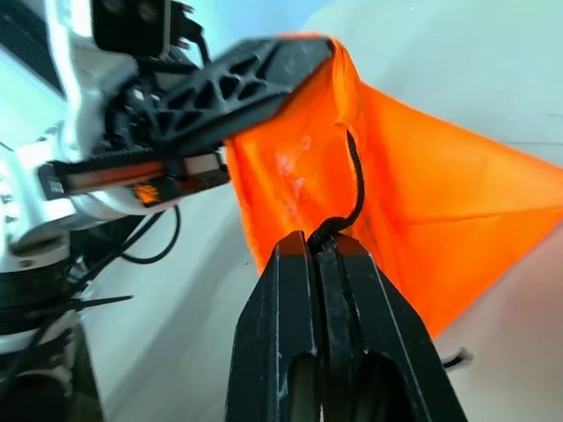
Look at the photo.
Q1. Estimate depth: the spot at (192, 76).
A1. 13.1 cm

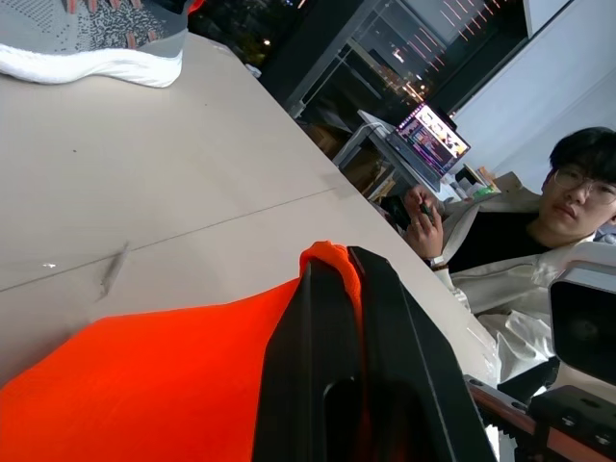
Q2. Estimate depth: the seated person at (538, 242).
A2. 90.0 cm

